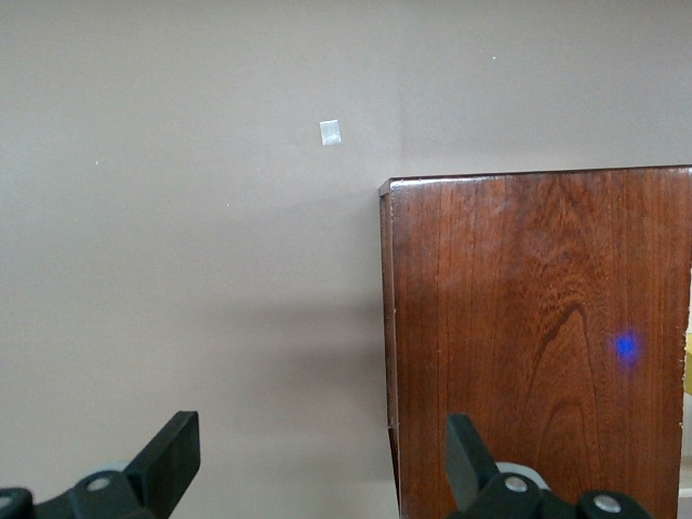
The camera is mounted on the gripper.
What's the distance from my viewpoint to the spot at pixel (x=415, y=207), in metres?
0.350 m
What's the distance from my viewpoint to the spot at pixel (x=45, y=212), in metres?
0.563 m
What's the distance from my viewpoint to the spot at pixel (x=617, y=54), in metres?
0.525 m
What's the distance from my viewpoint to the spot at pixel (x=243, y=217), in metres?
0.561 m
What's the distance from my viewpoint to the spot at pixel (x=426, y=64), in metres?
0.531 m
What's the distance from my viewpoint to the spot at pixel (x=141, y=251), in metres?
0.569 m
